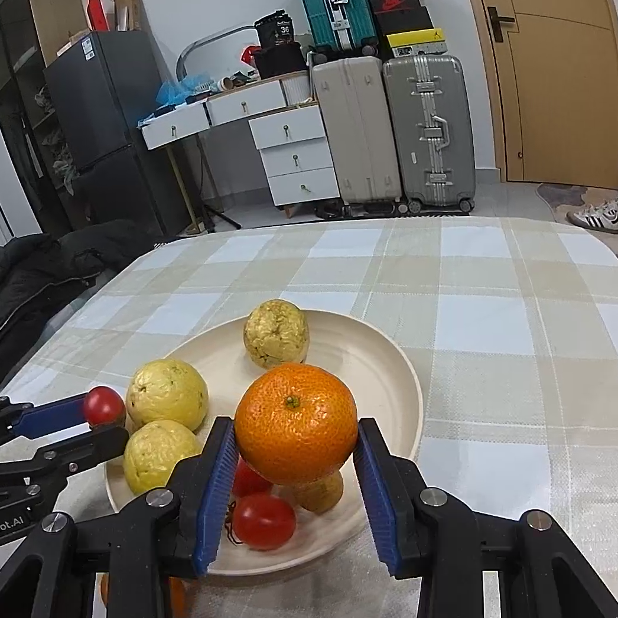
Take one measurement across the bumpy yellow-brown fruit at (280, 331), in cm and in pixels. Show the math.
True span ≈ 4.7 cm
Opposite edges: (243, 339), (308, 326)
Apparent span = √((308 - 243)² + (339 - 326)²) = 66 px
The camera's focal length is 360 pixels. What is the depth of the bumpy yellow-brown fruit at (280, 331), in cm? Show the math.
Distance = focal length × true span / apparent span = 360 × 4.7 / 66 = 25.6 cm
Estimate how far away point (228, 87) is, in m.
1.583
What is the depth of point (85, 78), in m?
1.478
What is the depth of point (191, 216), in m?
2.269
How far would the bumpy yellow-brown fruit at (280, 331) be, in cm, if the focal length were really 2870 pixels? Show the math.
Distance = focal length × true span / apparent span = 2870 × 4.7 / 66 = 204.4 cm
